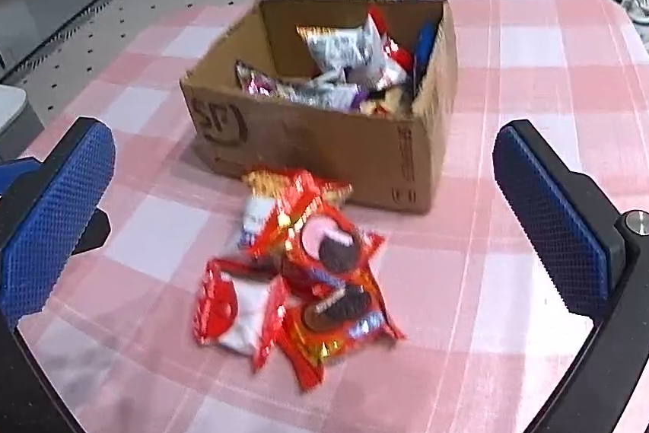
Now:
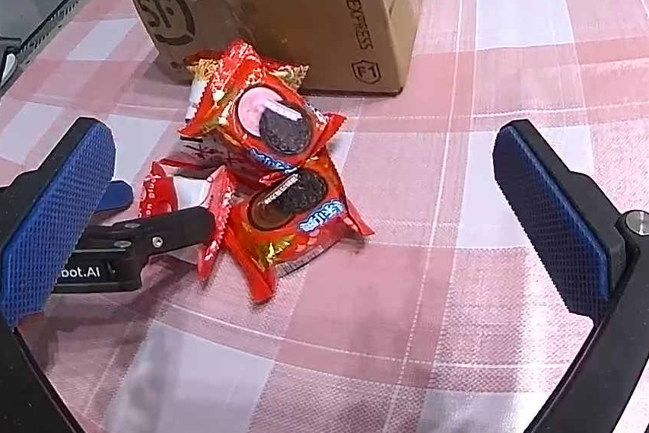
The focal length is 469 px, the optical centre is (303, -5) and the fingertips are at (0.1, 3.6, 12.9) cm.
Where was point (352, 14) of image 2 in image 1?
[403, 154]
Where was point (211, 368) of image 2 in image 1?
out of view
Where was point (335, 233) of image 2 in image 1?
[374, 335]
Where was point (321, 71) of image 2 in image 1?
[362, 190]
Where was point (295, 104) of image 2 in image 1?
[348, 230]
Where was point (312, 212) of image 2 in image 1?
[358, 321]
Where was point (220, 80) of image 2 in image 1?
[286, 207]
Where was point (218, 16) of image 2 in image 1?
[274, 133]
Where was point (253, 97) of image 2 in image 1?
[315, 226]
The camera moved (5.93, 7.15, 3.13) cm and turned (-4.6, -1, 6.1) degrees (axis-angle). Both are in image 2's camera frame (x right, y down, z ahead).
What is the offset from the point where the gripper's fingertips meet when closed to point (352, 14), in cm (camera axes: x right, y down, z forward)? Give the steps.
Same point in image 1: (403, 154)
Lens distortion: too large to triangulate
Estimated depth ≈ 31.2 cm
Right of the camera = (x − centre x) × depth ÷ focal length = (352 − 303) × 31.2 ÷ 469 = 3.3 cm
Down from the camera = (y − centre y) × depth ÷ focal length = (14 − (-5)) × 31.2 ÷ 469 = 1.3 cm
Offset = (right, down, depth) − fingertips = (3.3, 1.3, 31.2) − (0.1, 3.6, 12.9) = (3.2, -2.3, 18.3) cm
Is that point where the fingertips would close? no
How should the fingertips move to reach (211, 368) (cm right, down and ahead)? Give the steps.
Same point in image 1: out of view, so can't triangulate
Estimated depth ≈ 19.8 cm
Right of the camera ≈ -5.2 cm
Down from the camera ≈ 21.1 cm
Offset = (right, down, depth) − fingertips = (-5.2, 21.1, 19.8) − (0.1, 3.6, 12.9) = (-5.3, 17.5, 6.9) cm
Is that point where the fingertips would close? no
